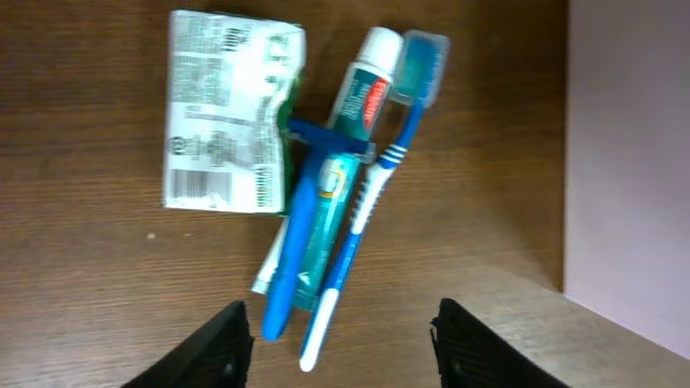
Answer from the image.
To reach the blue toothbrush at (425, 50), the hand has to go right.
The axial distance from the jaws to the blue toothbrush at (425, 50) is 11.7 cm.
